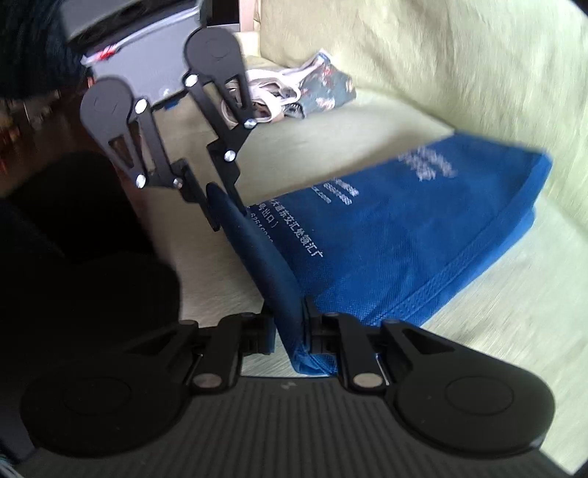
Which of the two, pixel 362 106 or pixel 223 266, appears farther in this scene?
pixel 362 106

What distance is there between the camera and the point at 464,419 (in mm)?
36

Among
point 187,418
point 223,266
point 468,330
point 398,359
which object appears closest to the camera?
point 187,418

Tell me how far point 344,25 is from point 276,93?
414mm

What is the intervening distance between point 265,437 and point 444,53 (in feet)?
2.06

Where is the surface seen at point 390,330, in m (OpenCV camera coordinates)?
(0.033, 0.031, 0.079)

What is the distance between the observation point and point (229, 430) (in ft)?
0.13

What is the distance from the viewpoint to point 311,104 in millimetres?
507

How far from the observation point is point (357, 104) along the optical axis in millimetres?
582

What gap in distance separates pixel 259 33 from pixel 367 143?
95.0cm

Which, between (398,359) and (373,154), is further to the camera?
(373,154)

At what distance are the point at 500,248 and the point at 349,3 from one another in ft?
2.42

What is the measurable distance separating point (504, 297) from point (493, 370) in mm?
214

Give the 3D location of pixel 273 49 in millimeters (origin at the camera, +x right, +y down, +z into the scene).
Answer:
(-60, -755, 930)

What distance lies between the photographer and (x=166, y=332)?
78mm

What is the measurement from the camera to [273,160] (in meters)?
0.38

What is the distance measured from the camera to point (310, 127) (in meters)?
0.47

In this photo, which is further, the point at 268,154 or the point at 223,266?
the point at 268,154

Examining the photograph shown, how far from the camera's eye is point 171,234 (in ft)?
0.90

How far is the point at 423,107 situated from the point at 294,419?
2.191ft

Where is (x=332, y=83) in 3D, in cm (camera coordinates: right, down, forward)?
(9.9, -33.5, 53.7)

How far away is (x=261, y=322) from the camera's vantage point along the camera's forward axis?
96mm

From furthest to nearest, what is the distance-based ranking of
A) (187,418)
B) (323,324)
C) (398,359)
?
(323,324)
(398,359)
(187,418)
